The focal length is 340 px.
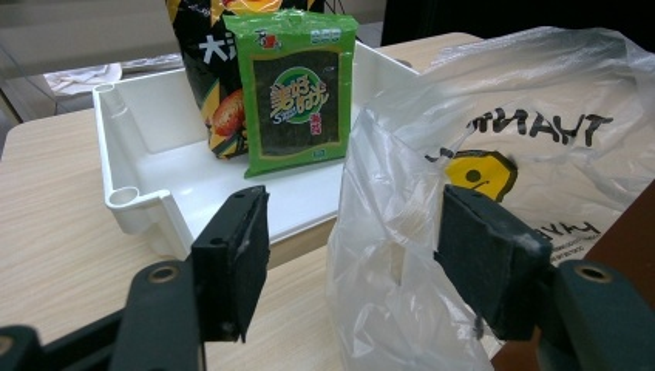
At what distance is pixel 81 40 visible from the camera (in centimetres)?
124.8

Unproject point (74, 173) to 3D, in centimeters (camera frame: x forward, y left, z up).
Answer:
(33.6, 25.5, 1.3)

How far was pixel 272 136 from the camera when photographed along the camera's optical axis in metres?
0.311

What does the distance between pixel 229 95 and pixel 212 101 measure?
1.8cm

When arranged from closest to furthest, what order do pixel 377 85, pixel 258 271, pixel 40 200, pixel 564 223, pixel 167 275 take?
pixel 167 275 → pixel 258 271 → pixel 564 223 → pixel 40 200 → pixel 377 85

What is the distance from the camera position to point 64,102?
5.562ft

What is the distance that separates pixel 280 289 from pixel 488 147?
0.623 ft

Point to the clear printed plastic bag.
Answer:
(402, 232)

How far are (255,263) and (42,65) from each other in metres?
1.611

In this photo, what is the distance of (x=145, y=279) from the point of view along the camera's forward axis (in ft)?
0.217

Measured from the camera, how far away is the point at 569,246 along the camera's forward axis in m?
0.261

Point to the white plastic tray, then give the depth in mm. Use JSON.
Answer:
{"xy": [145, 173], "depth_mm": 336}

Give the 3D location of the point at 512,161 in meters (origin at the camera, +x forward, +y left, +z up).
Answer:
(0.263, -0.146, 0.020)

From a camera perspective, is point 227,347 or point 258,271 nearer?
point 258,271

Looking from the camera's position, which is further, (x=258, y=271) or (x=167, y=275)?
(x=258, y=271)

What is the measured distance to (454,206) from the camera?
84 millimetres

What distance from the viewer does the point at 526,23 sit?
1.171 meters

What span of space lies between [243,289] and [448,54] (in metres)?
0.207

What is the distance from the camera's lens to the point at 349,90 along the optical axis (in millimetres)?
322
